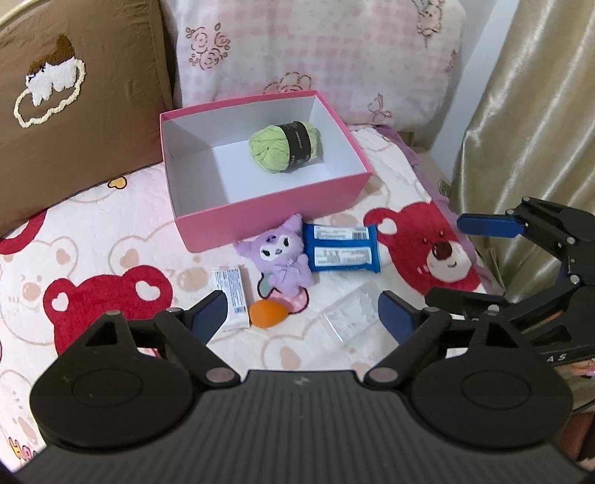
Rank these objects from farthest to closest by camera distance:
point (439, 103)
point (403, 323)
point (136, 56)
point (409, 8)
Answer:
point (439, 103), point (409, 8), point (136, 56), point (403, 323)

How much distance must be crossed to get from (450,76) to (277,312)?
677 mm

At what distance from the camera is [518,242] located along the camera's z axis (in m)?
0.670

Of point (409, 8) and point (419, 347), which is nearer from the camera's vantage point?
point (419, 347)

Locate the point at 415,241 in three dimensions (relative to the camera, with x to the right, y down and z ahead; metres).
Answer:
(0.206, 0.018, 0.475)

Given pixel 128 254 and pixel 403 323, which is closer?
pixel 403 323

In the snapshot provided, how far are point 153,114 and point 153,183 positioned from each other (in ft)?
0.401

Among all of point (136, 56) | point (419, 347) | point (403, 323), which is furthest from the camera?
point (136, 56)

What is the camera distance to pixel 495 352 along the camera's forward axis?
2.33 inches

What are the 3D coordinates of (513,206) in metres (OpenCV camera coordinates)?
(0.643, -0.077, 0.662)

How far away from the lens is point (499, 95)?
50.8 cm

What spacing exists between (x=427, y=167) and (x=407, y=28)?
0.630 m

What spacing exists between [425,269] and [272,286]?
10.46 inches

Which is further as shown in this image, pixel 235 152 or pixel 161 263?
pixel 235 152

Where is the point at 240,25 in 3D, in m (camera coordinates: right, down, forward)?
(-0.091, -0.307, 0.326)

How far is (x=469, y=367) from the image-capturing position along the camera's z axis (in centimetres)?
5.7

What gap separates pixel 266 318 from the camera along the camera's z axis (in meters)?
0.354

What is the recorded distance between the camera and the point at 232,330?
361 mm

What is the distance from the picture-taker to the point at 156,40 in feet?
0.991

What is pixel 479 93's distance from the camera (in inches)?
28.48

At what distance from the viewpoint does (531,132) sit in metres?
0.527

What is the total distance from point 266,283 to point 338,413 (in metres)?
0.361

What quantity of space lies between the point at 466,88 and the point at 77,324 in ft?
3.997
